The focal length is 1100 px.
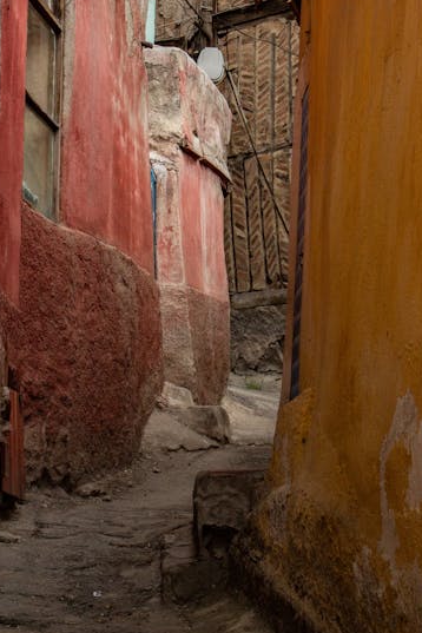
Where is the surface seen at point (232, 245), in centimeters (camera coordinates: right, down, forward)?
(33, -108, 1681)

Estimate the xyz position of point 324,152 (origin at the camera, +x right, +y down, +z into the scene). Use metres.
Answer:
(0.52, -0.74, 4.99)

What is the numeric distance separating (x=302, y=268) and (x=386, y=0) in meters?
2.36

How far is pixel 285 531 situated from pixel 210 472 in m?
1.16

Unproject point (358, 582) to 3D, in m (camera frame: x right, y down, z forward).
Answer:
(0.45, 0.82, 3.44)

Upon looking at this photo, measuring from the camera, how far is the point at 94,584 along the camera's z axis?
17.8ft

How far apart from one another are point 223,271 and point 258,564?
10575 millimetres

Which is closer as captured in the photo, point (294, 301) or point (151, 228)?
point (294, 301)

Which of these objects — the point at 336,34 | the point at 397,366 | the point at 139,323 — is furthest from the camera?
the point at 139,323

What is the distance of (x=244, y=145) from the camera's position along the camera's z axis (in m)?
16.9

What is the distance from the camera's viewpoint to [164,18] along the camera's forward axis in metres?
18.3

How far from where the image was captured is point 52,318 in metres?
7.40

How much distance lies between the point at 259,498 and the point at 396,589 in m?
2.20

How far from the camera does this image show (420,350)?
9.86 ft

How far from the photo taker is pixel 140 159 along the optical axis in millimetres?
11250

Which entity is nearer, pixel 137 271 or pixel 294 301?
pixel 294 301

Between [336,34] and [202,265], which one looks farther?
[202,265]

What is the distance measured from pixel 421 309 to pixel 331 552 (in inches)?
44.8

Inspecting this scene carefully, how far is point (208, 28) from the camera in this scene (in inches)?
668

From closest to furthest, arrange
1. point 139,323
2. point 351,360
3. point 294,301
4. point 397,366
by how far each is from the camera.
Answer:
point 397,366
point 351,360
point 294,301
point 139,323

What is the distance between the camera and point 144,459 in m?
9.62

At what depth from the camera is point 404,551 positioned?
9.96 ft

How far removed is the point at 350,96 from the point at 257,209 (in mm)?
12360
